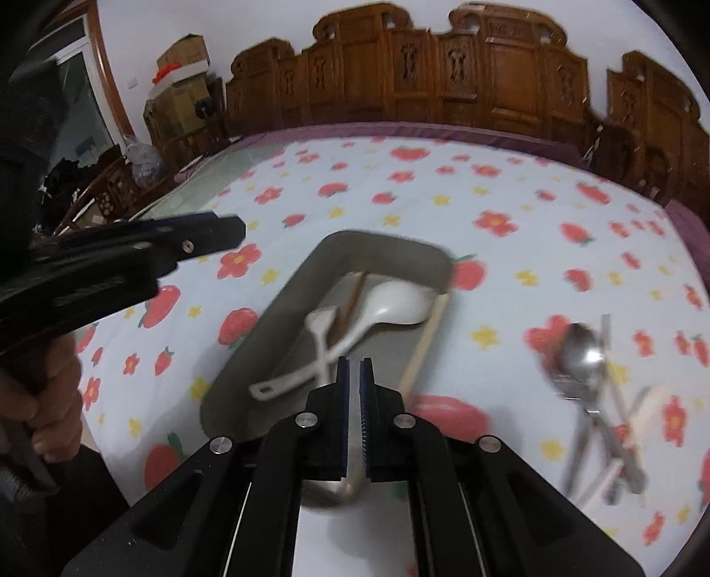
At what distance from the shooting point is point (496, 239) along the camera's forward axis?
28.7 centimetres

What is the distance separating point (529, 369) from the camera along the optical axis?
0.605 ft

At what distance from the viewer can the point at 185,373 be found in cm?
23.8

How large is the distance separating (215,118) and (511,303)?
2028 mm

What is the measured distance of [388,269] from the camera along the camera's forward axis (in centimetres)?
26.1

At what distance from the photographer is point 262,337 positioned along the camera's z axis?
0.662ft

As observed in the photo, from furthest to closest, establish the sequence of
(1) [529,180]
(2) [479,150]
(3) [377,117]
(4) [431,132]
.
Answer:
1. (3) [377,117]
2. (4) [431,132]
3. (2) [479,150]
4. (1) [529,180]

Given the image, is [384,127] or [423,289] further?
[384,127]

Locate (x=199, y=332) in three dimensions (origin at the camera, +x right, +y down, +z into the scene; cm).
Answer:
(-17.4, 3.7, 27.3)

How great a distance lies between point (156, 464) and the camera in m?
0.173

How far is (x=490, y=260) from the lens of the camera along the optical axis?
26.7 centimetres

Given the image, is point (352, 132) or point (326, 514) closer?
point (326, 514)

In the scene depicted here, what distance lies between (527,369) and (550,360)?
0.086 ft

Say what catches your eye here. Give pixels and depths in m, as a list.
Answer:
- flowered tablecloth [399, 199]: 0.371 m

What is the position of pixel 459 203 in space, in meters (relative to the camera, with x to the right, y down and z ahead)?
(0.148, -0.133, 0.343)

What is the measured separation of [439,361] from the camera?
0.679 feet

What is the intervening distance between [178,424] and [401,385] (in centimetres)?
20.9

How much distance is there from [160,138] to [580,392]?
217.6 centimetres
